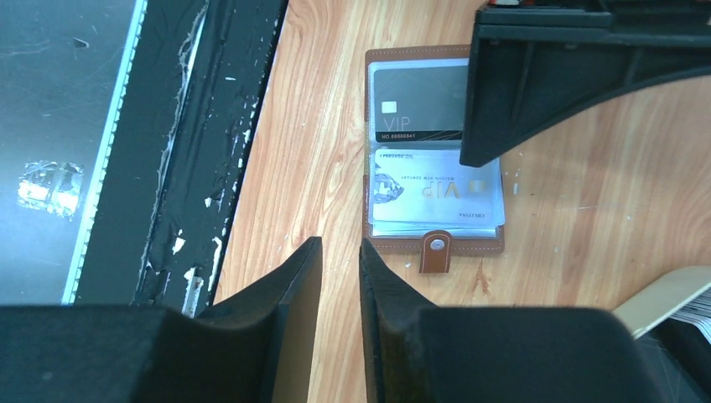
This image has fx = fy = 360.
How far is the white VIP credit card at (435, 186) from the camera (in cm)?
26.4
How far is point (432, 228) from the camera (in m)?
0.263
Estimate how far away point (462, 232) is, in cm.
26.1
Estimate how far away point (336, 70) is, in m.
0.292
